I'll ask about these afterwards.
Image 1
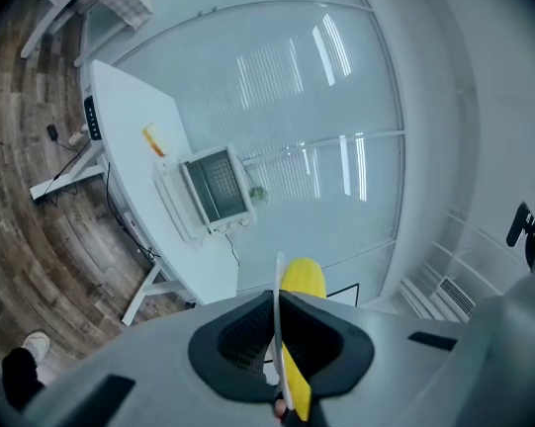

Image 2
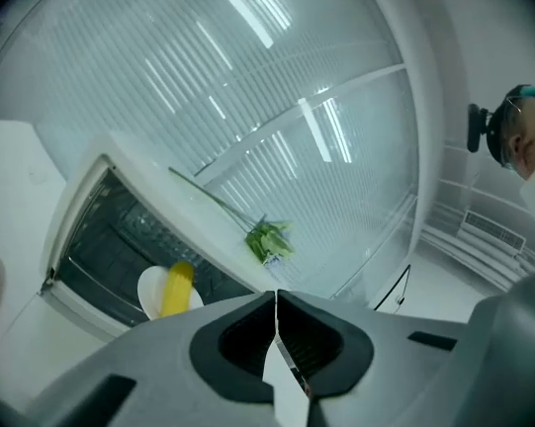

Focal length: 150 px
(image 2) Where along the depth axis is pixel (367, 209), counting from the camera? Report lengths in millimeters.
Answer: around 758 mm
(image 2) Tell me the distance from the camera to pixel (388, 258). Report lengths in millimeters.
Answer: around 1159 mm
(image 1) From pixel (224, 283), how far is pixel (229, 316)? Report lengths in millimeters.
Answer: around 790 mm
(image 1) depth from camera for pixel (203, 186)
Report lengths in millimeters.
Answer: around 713 mm
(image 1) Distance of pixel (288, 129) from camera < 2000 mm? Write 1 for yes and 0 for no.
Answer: 1
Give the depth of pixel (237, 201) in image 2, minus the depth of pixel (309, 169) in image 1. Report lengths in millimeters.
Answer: -534 mm
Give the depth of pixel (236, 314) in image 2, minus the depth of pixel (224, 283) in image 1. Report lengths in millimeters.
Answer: -680 mm
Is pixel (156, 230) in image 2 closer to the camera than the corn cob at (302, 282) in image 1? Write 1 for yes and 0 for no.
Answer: 0
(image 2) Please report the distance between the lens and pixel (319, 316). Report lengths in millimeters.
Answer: around 63 mm
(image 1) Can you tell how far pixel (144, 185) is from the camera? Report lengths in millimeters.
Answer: around 406 mm
